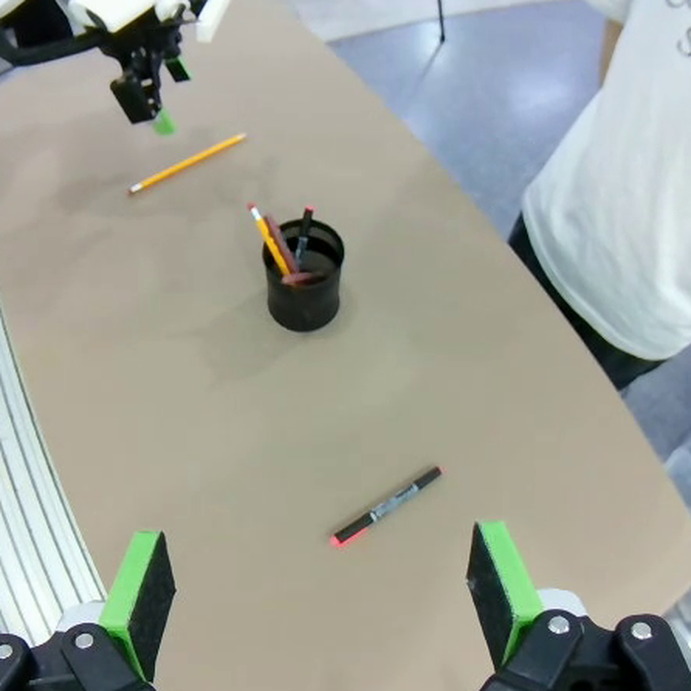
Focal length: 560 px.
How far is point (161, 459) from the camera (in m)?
0.572
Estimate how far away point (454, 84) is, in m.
2.127
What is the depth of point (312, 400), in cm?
59.6
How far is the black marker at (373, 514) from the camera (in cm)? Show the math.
Real size ≈ 13.0 cm
Endpoints: (334, 542), (439, 469)
Size in the image = √((439 − 334)² + (542 − 469)²) = 128 px
Distance from the camera = focal length × real size ÷ size in the image = 560 × 13.0 ÷ 128 = 56.9 cm
